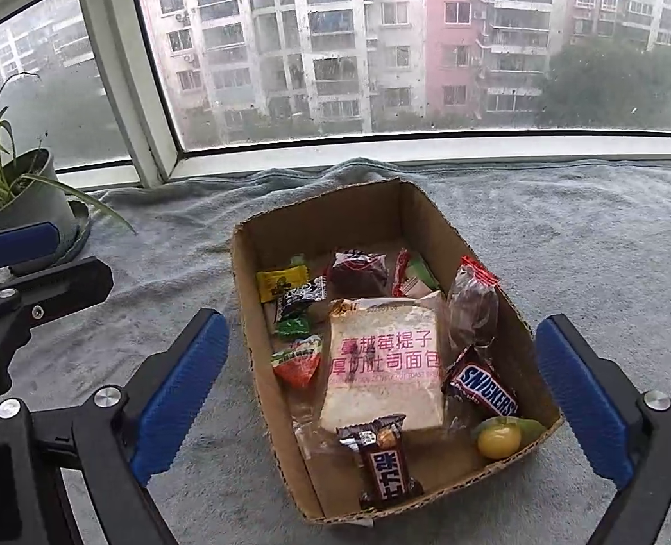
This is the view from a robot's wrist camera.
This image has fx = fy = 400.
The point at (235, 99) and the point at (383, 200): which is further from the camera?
The point at (235, 99) is further.
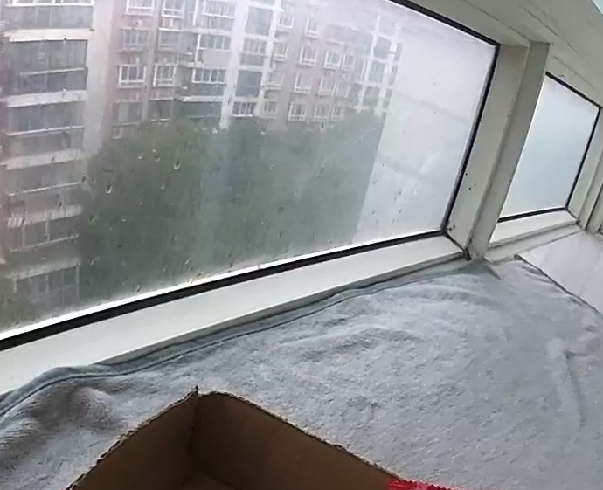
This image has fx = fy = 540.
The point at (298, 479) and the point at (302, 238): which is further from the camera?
The point at (302, 238) is further.
